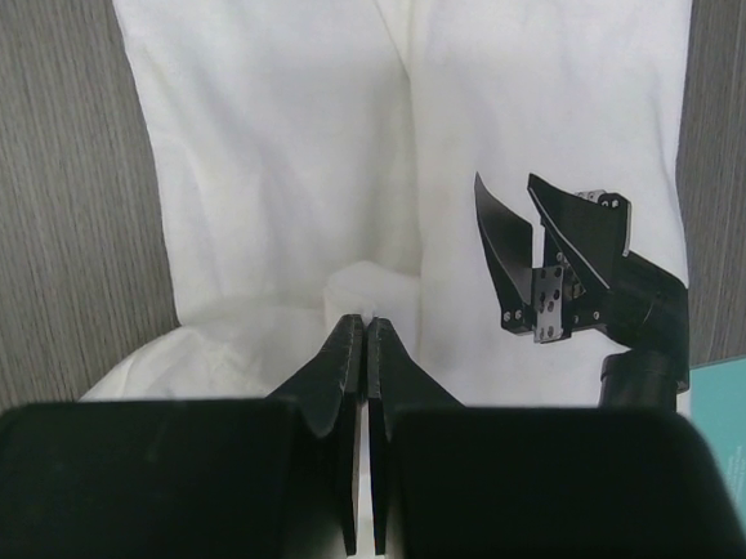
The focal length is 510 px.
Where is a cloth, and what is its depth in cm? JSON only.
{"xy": [329, 99], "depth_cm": 18.3}
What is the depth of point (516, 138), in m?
0.19
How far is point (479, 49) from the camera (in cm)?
18.2
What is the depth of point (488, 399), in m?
0.19
